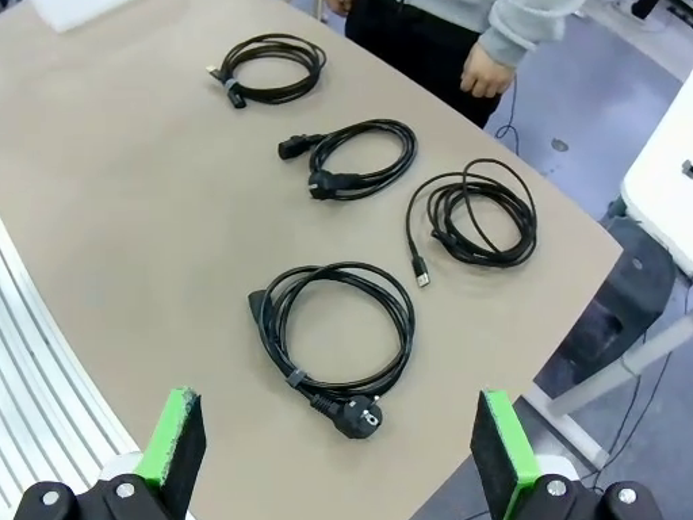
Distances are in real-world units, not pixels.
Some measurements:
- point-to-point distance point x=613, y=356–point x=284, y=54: 1.225 m
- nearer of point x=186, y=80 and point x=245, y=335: Point x=245, y=335
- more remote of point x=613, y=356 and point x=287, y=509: Point x=613, y=356
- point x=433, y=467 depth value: 0.436 m
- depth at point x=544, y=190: 0.631 m
